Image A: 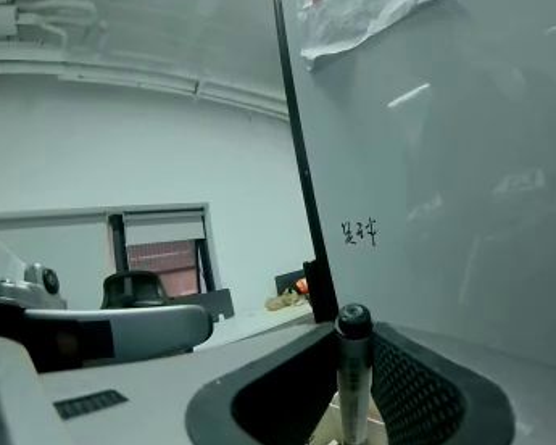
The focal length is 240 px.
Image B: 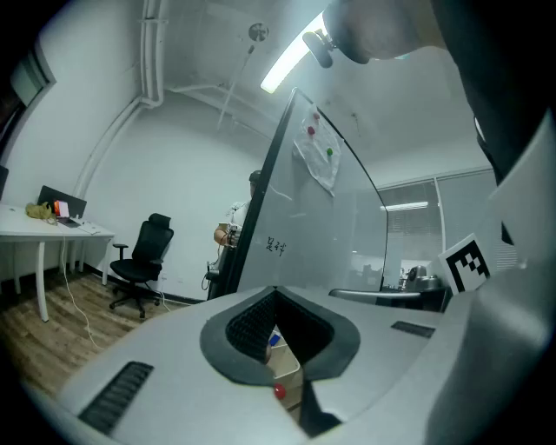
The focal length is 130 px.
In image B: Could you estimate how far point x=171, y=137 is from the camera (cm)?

It's roughly 154.2 cm from the lens.

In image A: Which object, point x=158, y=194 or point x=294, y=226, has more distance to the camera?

Point x=294, y=226 lies farther out.

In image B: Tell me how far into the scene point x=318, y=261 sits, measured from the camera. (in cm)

About 34.6 cm from the camera.

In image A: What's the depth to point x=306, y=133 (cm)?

Point x=306, y=133 sits about 31.3 cm away.

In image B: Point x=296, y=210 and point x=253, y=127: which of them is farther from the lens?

Point x=253, y=127 is deeper.

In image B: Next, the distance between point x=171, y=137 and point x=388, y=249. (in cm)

It comes to 375.3 cm.

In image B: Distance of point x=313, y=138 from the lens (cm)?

36.1 cm, roughly.

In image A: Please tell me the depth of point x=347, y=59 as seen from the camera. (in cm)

Looks like 24.6 cm.

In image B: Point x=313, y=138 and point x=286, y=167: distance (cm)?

Roughly 17.7 cm in a straight line.

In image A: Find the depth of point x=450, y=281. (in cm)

Roughly 17.3 cm from the viewpoint.

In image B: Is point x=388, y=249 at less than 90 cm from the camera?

no

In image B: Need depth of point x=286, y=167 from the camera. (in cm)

Point x=286, y=167 sits about 29.2 cm away.

